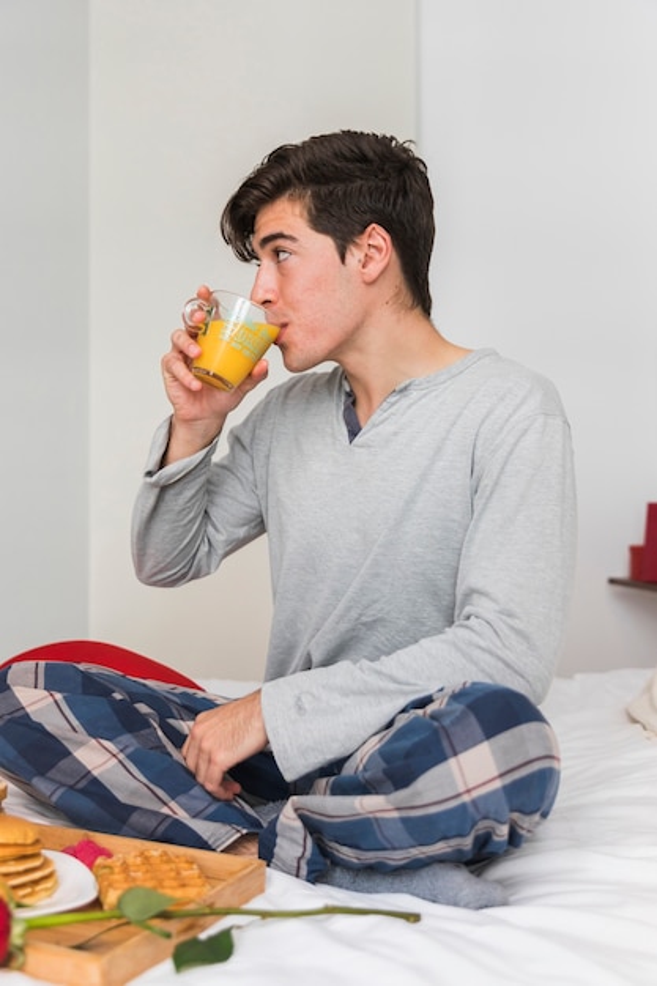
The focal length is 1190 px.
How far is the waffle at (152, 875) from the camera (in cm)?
96.8
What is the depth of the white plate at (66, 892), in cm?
96.1
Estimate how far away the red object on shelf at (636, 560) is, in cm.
306.1
